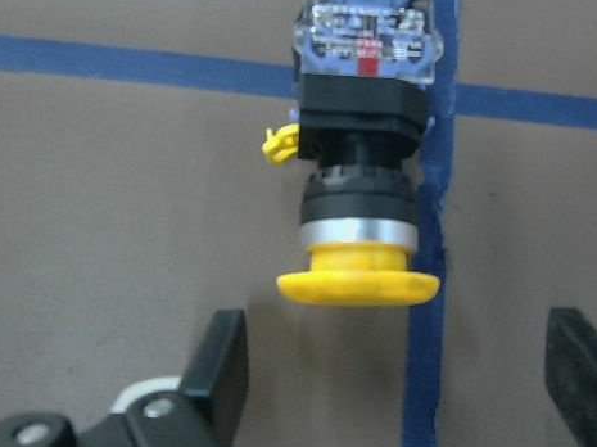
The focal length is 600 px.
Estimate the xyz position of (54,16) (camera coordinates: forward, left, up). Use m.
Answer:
(0.174, 0.069, 0.059)

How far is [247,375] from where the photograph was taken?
15.7 centimetres

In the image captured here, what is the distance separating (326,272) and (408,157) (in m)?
0.041

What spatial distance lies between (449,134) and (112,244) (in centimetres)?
9.9

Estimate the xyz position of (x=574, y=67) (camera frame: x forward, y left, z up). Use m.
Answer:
(0.174, -0.084, 0.047)

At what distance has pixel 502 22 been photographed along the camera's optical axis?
17.6 centimetres

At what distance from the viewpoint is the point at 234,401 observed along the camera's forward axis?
0.465 feet

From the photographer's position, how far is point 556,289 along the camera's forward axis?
0.541 feet

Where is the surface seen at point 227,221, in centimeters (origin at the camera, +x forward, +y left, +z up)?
(16.7, 1.9, 0.1)

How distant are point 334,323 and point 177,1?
10.3 cm

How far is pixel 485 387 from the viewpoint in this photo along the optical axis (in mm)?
161

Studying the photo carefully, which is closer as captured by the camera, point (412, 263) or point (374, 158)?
point (374, 158)

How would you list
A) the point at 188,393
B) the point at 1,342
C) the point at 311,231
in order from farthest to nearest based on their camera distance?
the point at 1,342 > the point at 311,231 > the point at 188,393

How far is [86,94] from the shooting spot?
17.1cm

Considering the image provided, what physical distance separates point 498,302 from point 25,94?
143 millimetres

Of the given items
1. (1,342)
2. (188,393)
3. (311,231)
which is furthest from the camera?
(1,342)

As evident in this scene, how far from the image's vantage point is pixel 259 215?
0.167 metres

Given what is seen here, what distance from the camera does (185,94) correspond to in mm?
172

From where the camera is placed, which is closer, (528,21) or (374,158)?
(374,158)

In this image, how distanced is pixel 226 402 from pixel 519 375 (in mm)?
81

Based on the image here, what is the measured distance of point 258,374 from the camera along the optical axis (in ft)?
0.530

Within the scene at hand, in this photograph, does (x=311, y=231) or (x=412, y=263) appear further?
(x=412, y=263)

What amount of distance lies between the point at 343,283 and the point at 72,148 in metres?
0.087
